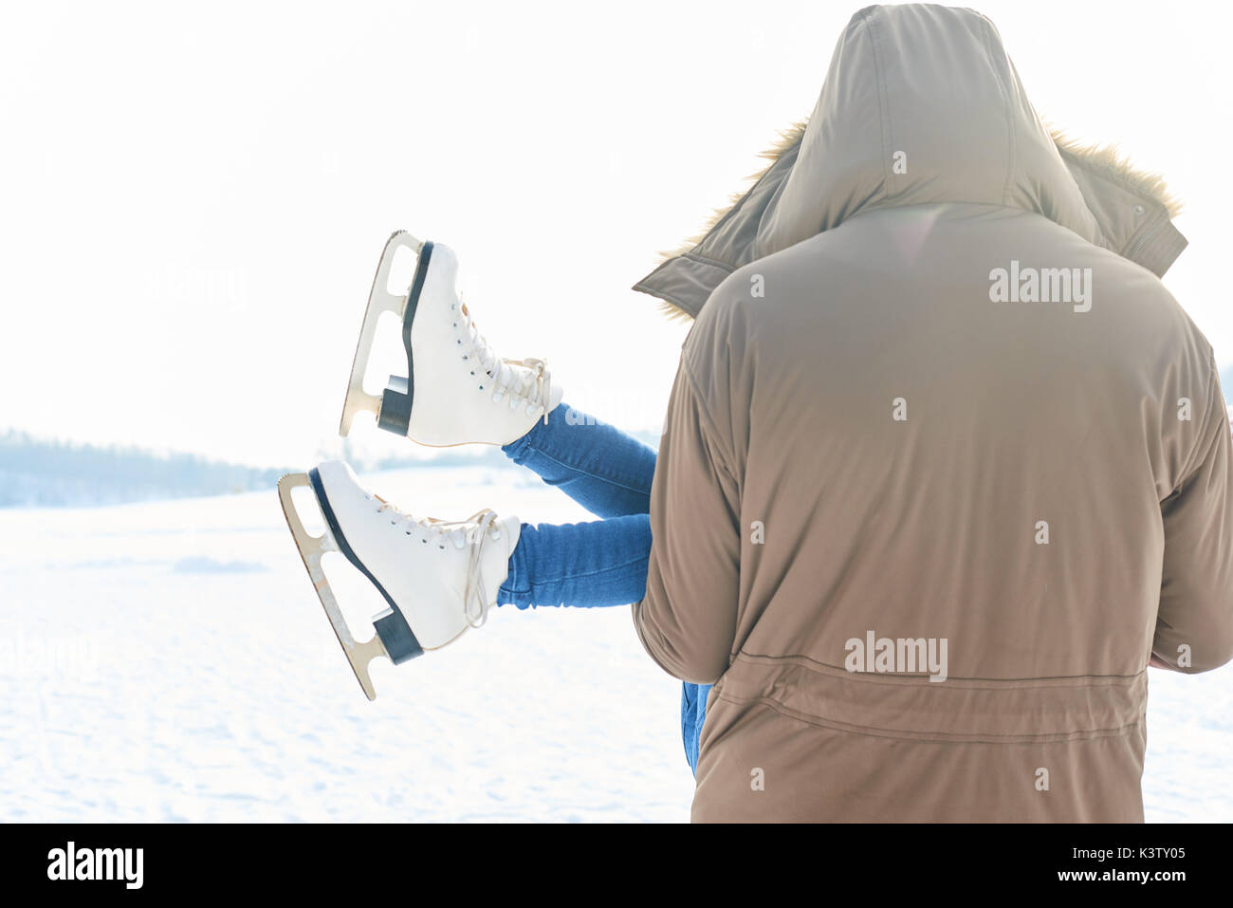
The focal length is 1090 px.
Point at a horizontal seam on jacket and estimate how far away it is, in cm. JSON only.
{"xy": [925, 736], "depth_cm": 103.3}
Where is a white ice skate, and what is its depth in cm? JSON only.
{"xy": [399, 566], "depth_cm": 137.6}
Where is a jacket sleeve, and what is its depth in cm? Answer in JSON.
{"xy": [690, 545], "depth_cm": 111.3}
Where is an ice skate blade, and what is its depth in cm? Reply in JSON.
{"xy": [323, 586], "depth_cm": 138.6}
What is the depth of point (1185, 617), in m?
1.151
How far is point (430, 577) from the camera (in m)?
1.371
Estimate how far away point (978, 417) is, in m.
0.999
